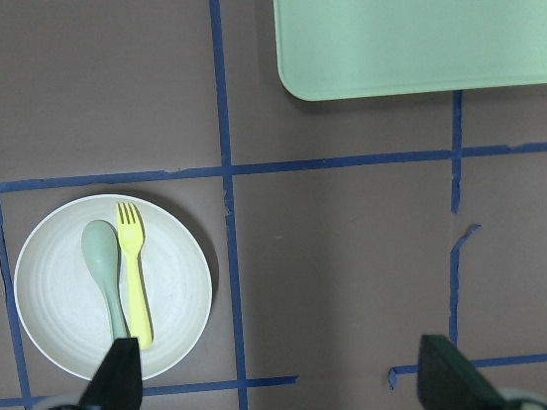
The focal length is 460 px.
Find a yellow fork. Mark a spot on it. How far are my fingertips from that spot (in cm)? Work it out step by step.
Where the fingertips would meet: at (278, 348), depth ≈ 15.9 cm
Yellow fork: at (134, 277), depth ≈ 49.3 cm
Forward = object depth - fingertip depth = 49.3 - 15.9 = 33.4 cm
Right of the fingertips ≈ -12.9 cm
Down from the fingertips ≈ 0.6 cm
Straight-line distance = sqrt(forward^2 + right^2 + down^2) = sqrt(33.4^2 + (-12.9)^2 + 0.6^2) = 35.8 cm
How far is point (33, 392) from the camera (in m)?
0.520
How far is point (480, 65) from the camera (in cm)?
46.6
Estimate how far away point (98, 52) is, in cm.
45.5
